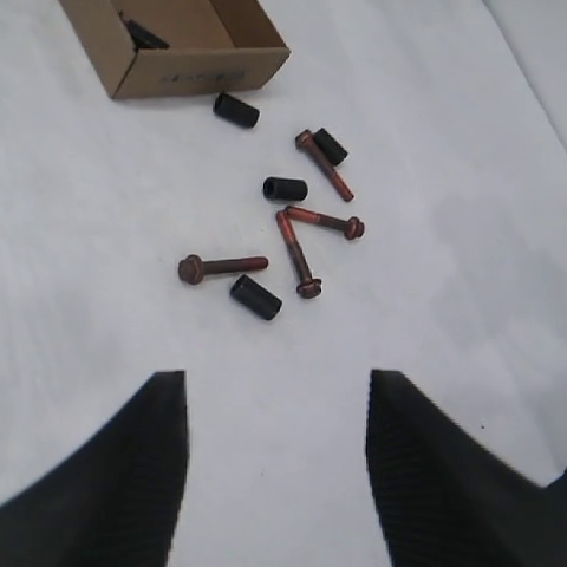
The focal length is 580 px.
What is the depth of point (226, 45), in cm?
51.0
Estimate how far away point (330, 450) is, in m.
0.388
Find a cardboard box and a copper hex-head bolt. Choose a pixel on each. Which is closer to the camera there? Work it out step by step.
Cardboard box: at (232, 62), depth ~ 44.2 cm
Copper hex-head bolt: at (306, 142), depth ~ 49.9 cm
Compare the depths: 44.2 < 49.9
Closer to the camera: cardboard box
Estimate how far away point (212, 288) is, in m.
0.392
